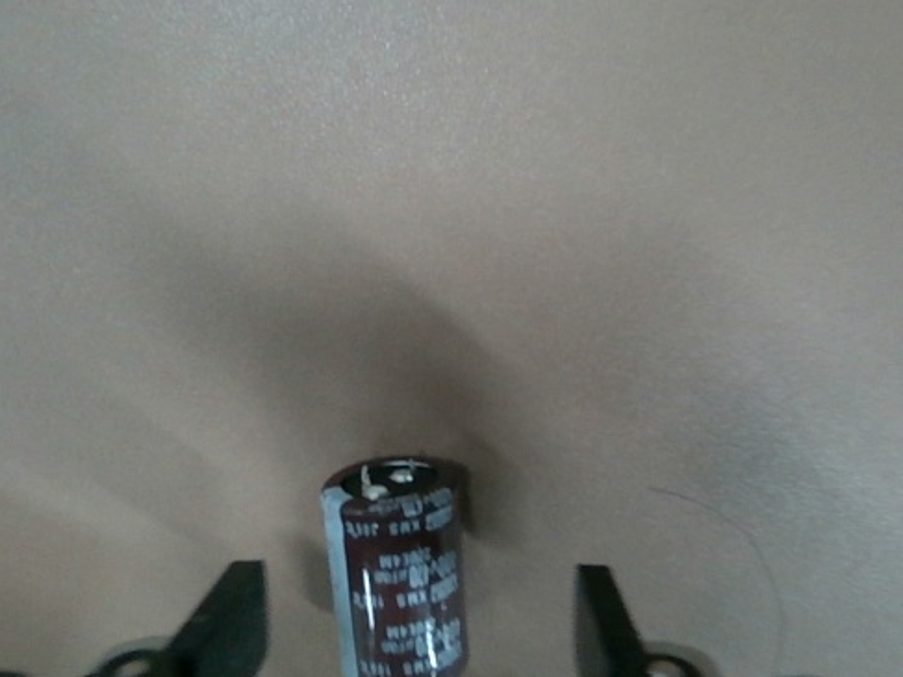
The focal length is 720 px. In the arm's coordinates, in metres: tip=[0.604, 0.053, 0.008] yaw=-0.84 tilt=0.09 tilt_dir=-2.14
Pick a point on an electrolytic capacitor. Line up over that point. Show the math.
Electrolytic capacitor: pixel (397, 583)
Spot straight below the gripper: (418, 619)
Gap right in the picture ≈ -0.003 m
Gap up in the picture ≈ 0.015 m
Picture right, in the arm's axes = (cos(yaw), sin(yaw)) = (cos(-0.84), sin(-0.84)) = (0.667, -0.745)
Picture up, in the arm's axes = (-sin(yaw), cos(yaw)) = (0.745, 0.667)
Move = gap right × picture right + gap up × picture up = -0.003 × (0.667, -0.745) + 0.015 × (0.745, 0.667) = (0.009, 0.012) m
Goal = tip + move = (0.604, 0.053) + (0.009, 0.012) = (0.613, 0.065) m
Length of the move = √(0.009² + 0.012²) = 0.015 m
Lined up before the move (within 0.02 m)? 0.015 < 0.02, so yes
